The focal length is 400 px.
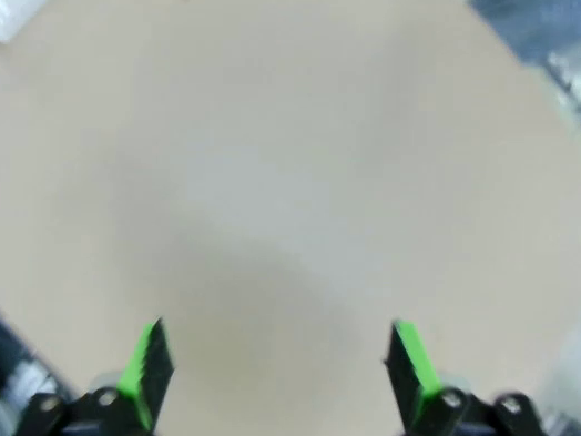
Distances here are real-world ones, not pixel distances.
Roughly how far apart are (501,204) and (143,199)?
0.36 metres

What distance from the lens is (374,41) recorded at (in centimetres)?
37.5

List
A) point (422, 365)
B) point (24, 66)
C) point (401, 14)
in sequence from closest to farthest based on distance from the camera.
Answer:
point (422, 365) → point (24, 66) → point (401, 14)

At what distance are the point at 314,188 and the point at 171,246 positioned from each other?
0.14 m

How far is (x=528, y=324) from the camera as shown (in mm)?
404

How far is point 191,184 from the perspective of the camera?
1.114 feet

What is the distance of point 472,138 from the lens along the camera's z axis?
15.57 inches

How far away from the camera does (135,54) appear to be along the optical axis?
0.33m

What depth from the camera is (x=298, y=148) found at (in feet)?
1.17

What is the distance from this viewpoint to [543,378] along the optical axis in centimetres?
41.0

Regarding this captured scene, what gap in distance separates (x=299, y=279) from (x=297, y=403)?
0.12 meters

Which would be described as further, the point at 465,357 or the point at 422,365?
the point at 465,357

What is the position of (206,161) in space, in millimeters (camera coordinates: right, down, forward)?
(-72, -49, 342)

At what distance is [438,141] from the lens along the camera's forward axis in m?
0.39

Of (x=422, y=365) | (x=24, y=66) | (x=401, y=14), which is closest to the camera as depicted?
(x=422, y=365)

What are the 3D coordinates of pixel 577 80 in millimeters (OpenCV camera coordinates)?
(1331, -628, 1452)

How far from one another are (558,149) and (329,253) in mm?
329

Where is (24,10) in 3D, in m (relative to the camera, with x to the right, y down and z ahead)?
(-0.266, -0.209, 0.304)

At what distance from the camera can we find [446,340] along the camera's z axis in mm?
382

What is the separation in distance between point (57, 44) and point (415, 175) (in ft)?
1.22

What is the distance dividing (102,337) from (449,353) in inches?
13.40

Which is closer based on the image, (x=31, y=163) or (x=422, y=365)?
(x=422, y=365)
